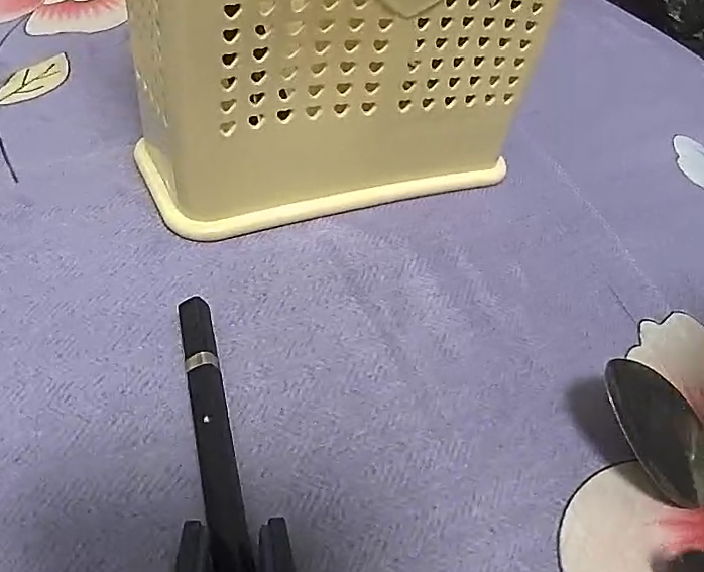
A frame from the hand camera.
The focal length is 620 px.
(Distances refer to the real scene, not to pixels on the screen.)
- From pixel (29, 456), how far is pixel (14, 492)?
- 1.0 cm or so.
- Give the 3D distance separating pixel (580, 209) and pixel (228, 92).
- About 14.7 cm, straight-line.
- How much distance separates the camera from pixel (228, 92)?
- Roughly 15.5 cm from the viewpoint.
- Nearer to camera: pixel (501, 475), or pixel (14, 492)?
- Pixel (14, 492) is closer.
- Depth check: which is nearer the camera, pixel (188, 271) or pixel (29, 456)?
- Pixel (29, 456) is closer.
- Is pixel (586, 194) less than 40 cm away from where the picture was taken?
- yes
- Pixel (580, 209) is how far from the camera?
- The camera is 23.4 cm from pixel (580, 209).
